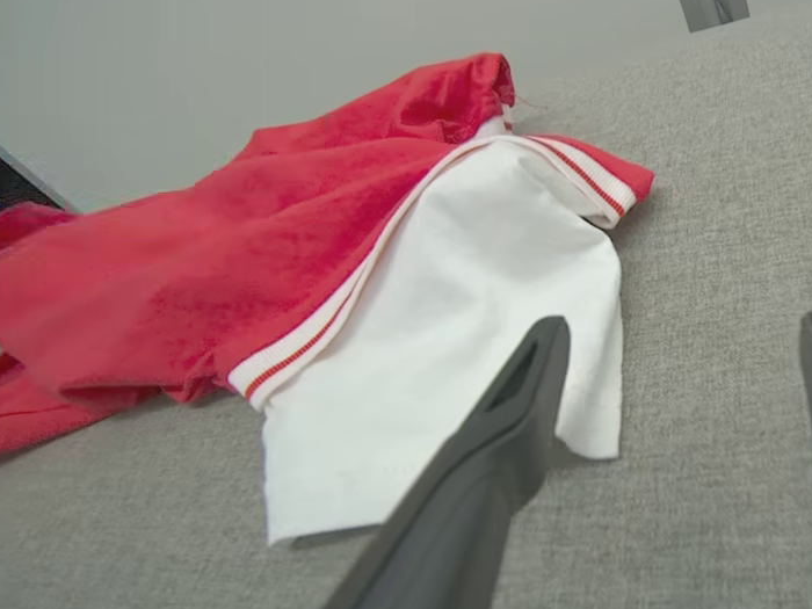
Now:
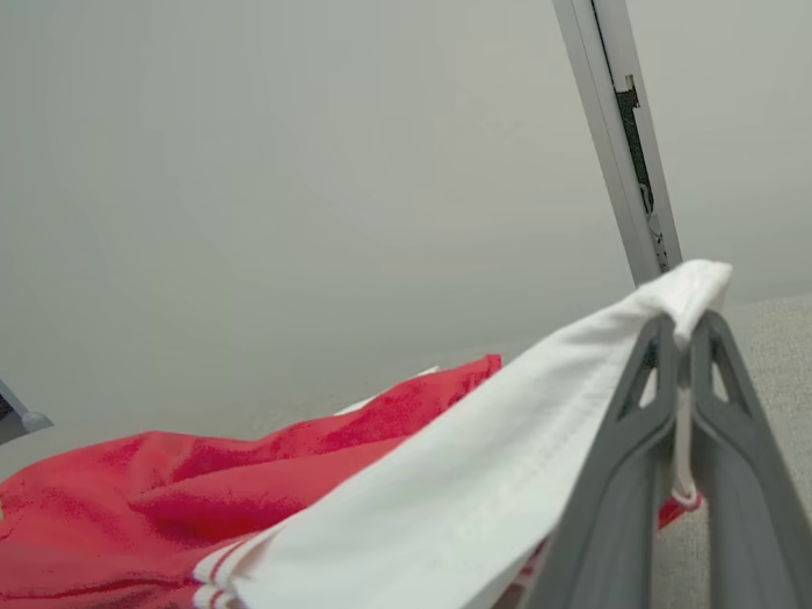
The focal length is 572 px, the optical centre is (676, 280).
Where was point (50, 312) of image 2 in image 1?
[93, 129]
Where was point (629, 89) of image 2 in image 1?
out of view
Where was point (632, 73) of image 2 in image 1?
out of view
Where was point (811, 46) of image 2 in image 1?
out of view
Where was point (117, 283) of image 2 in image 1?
[145, 88]
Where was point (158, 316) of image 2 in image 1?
[195, 119]
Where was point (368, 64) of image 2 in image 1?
out of view
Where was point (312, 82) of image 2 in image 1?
out of view
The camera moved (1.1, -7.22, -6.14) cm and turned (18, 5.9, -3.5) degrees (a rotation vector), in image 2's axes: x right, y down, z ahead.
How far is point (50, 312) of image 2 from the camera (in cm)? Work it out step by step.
Same point in image 1: (93, 129)
Lens distortion: too large to triangulate
Estimated depth: about 75.5 cm
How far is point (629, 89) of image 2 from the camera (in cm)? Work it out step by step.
Same point in image 1: out of view, so can't triangulate
Estimated depth: about 62.3 cm
